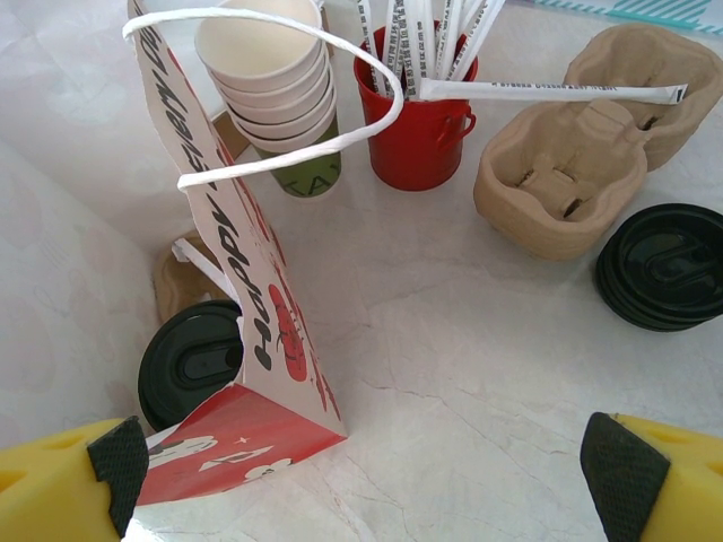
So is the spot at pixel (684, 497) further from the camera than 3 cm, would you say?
yes
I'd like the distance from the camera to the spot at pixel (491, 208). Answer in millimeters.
341
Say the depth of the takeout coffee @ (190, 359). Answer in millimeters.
260
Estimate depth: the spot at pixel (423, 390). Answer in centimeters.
35.9
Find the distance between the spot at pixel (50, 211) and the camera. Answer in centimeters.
27.5
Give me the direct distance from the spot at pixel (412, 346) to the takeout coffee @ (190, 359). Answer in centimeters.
18.6
